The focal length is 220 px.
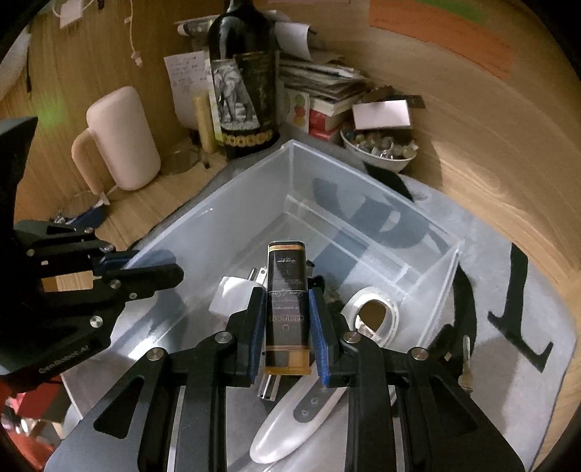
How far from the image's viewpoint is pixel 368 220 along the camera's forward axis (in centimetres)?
17.9

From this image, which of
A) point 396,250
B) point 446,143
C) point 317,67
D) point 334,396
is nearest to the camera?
point 334,396

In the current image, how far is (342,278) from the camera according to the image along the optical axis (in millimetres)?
191

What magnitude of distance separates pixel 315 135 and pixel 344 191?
5.24 inches

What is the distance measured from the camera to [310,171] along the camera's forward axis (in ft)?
0.613

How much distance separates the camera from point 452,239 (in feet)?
0.413

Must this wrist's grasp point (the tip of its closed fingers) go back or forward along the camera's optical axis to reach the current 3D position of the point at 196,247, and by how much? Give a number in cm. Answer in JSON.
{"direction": "forward", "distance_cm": 2.8}

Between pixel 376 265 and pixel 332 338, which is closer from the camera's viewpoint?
pixel 332 338

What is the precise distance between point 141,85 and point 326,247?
0.357m

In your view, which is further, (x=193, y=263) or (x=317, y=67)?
(x=317, y=67)

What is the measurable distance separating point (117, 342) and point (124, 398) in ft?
0.503

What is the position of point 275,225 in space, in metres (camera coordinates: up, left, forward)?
(0.015, 0.010, 0.223)

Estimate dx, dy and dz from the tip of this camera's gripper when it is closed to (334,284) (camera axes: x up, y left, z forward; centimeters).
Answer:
(-0.1, -4.1, 5.8)

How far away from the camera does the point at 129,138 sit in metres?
0.222

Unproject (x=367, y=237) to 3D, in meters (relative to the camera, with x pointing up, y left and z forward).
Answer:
(0.003, -0.075, 0.195)

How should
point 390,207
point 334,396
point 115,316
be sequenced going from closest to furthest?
point 115,316 < point 334,396 < point 390,207

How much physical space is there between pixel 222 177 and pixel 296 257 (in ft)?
0.553

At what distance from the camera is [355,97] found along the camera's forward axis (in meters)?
0.235

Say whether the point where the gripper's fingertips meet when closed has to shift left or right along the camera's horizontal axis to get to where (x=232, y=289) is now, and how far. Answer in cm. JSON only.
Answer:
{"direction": "left", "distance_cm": 3.6}

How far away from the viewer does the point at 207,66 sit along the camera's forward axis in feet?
0.762

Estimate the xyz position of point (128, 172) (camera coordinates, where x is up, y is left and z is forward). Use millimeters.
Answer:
(98, 225, 253)

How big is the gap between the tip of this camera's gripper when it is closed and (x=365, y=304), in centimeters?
5.3

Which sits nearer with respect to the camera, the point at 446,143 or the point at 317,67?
the point at 317,67

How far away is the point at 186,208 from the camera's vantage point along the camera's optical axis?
0.243 metres

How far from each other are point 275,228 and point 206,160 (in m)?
0.181

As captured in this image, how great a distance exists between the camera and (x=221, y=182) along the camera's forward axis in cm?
25.2

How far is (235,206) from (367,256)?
0.127 metres
